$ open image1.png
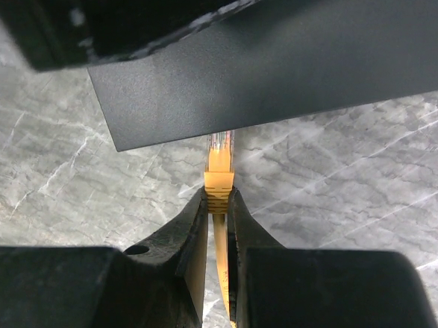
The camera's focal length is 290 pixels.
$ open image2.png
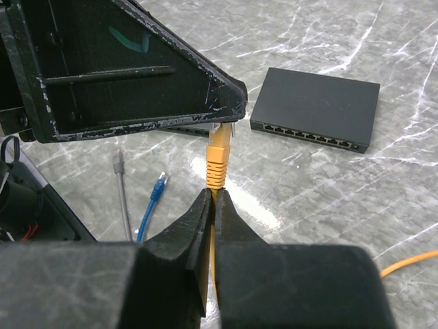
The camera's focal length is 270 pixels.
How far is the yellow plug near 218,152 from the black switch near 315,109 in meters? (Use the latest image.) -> 0.280
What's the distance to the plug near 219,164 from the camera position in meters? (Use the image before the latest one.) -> 0.132
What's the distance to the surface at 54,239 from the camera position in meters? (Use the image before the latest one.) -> 0.176
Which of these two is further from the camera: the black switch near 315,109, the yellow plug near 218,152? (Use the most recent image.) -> black switch
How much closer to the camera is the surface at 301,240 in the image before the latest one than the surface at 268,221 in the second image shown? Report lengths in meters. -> 0.186
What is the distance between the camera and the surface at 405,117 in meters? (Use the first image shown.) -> 0.127
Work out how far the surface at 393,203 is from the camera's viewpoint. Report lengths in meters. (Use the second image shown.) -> 0.324
